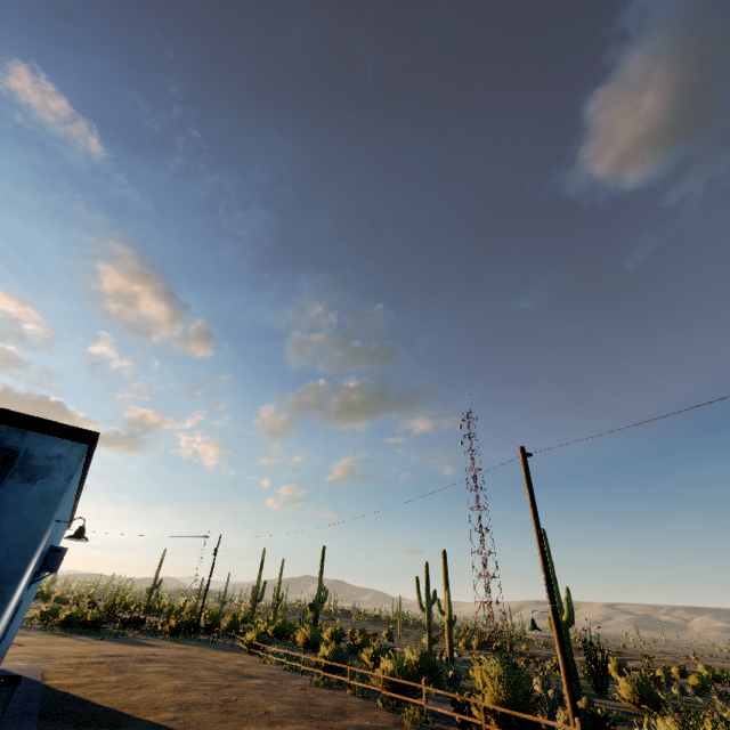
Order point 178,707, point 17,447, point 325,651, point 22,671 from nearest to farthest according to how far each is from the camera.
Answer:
point 17,447 < point 178,707 < point 22,671 < point 325,651

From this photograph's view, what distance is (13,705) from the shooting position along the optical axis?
9.19m

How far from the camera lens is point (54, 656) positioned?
17.3 meters

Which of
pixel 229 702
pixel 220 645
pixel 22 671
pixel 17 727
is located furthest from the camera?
pixel 220 645

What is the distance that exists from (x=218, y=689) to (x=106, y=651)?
1223 centimetres

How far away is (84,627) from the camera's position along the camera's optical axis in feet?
98.9

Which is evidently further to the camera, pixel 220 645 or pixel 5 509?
pixel 220 645

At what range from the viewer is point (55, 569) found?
8891 millimetres

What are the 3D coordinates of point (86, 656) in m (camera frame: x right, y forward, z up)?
(-13.66, 17.88, -14.27)

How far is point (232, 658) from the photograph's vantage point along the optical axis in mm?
23438

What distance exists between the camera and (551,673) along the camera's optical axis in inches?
1455

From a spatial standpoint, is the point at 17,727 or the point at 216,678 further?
the point at 216,678

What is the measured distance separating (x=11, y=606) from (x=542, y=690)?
1173 inches

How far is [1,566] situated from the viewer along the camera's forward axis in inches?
231

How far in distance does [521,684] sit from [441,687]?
957 cm

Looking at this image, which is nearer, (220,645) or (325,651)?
(325,651)

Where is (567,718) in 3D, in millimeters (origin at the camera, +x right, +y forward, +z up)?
(6119, 11031, -10669)

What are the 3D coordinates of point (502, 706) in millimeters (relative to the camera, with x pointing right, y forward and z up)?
(3916, 10398, -9732)

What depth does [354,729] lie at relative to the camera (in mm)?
9742

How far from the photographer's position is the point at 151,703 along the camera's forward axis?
1038 cm

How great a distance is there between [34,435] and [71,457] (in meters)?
0.74

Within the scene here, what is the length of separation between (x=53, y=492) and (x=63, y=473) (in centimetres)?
34

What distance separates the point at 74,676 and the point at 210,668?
641cm
